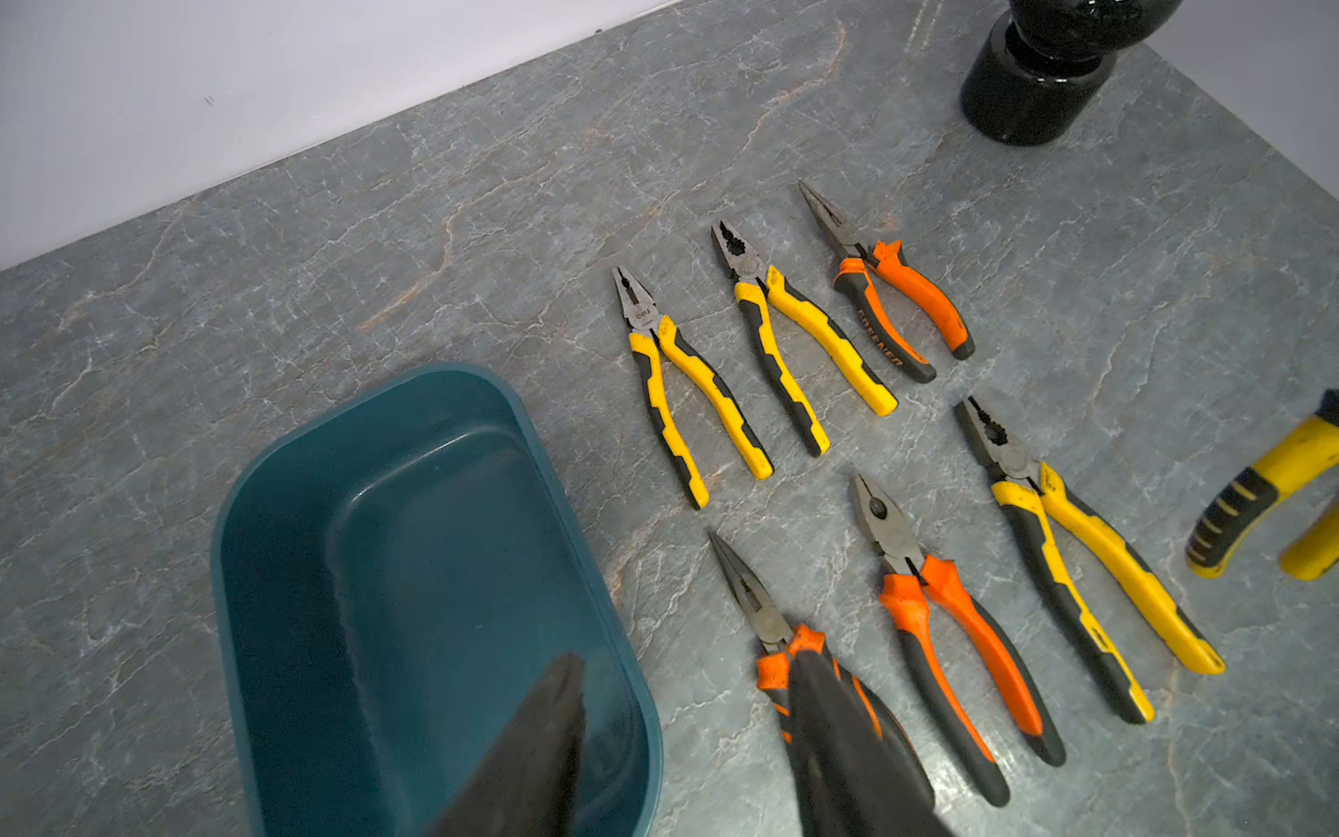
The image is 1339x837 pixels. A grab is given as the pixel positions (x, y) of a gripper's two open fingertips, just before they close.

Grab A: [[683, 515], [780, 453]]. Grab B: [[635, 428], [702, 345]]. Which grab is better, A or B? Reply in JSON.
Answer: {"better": "B", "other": "off_balance"}

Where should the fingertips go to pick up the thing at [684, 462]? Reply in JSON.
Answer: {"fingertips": [[624, 401], [717, 354]]}

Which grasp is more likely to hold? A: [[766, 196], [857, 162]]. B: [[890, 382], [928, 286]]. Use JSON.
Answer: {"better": "B", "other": "slips"}

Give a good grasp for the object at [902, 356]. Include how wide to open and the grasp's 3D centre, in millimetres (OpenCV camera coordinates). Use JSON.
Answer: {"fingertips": [[833, 315], [934, 276]], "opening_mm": 81, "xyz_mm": [149, -78, 335]}

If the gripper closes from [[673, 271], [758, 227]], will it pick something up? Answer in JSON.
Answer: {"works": false, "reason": "off_balance"}

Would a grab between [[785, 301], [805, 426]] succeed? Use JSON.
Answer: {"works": false, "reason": "too_narrow"}

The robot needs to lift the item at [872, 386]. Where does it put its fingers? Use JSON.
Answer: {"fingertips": [[734, 352], [822, 302]]}

